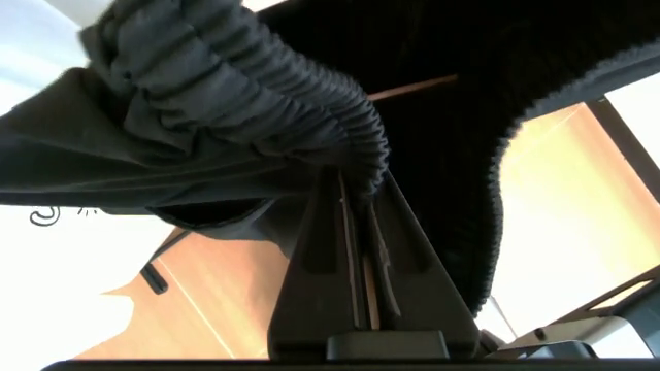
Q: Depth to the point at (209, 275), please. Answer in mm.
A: 1270
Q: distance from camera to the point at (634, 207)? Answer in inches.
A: 51.4
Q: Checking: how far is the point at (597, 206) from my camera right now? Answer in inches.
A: 51.6
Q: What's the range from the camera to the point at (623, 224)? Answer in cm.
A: 130.2
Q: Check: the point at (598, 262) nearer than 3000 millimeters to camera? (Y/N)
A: Y
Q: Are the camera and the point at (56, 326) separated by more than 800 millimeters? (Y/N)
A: N
